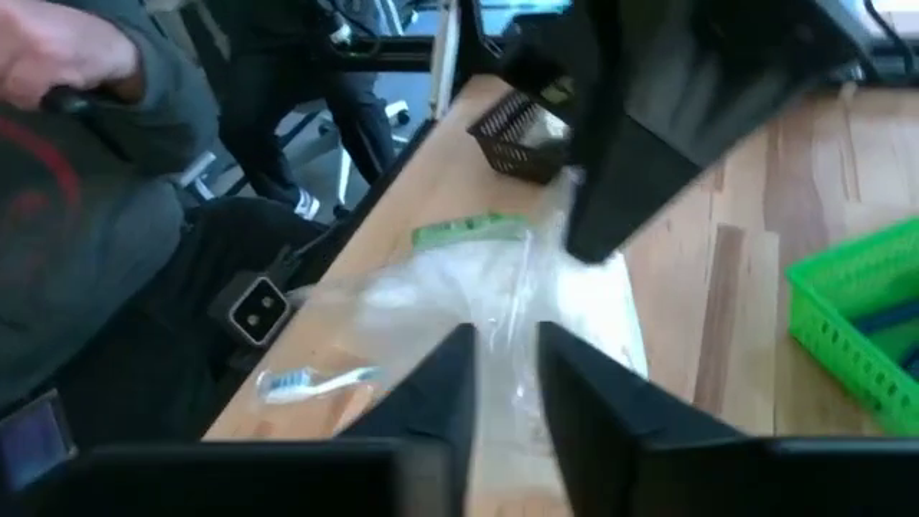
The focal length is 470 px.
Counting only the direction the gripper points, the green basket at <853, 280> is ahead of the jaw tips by 6.9 in.
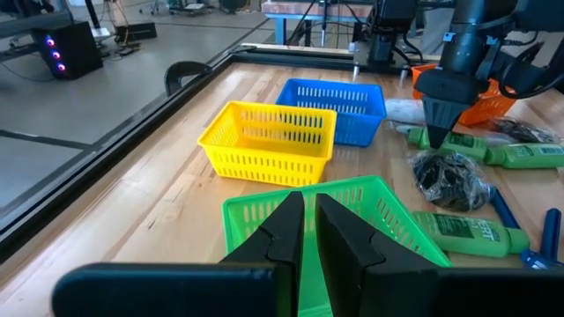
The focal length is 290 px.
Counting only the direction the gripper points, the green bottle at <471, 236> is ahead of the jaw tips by 5.1 in.
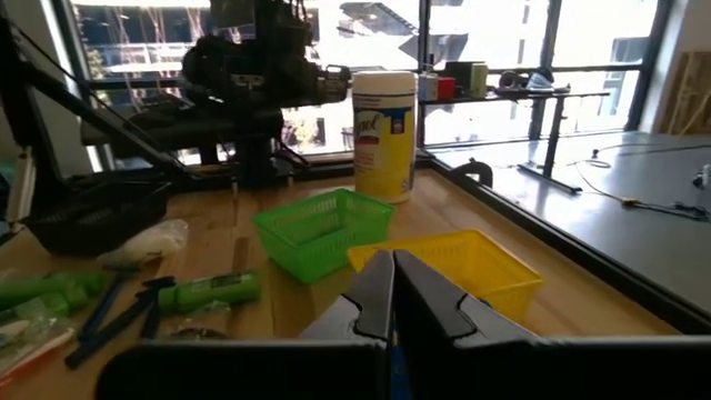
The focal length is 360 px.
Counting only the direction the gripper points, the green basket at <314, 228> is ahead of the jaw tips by 14.3 in.
